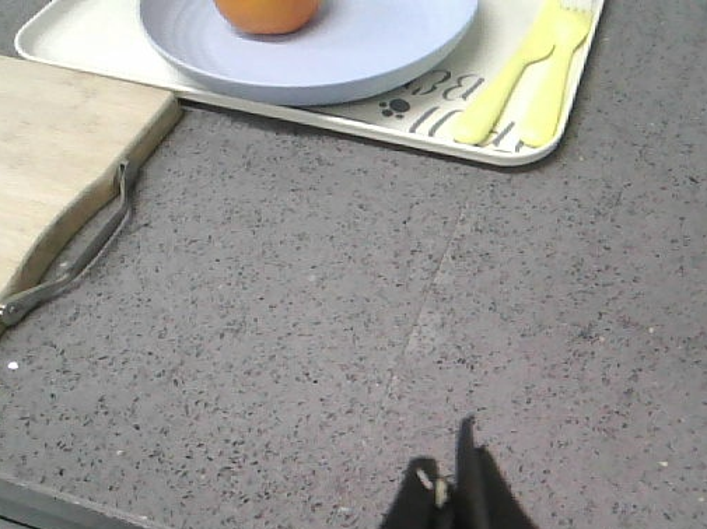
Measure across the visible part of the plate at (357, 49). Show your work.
Actual size ≈ 18.0 cm
Edges: (161, 53), (448, 53)
Apparent size = 448 − 161 = 287 px
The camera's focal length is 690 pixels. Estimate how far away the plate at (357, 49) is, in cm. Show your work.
Distance from the camera = focal length × actual size ÷ apparent size = 690 × 18.0 ÷ 287 = 43.3 cm
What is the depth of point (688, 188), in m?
0.400
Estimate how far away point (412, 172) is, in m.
0.409
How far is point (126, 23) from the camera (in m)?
0.495
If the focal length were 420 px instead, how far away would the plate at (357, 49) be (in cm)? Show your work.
Distance from the camera = focal length × actual size ÷ apparent size = 420 × 18.0 ÷ 287 = 26.3 cm
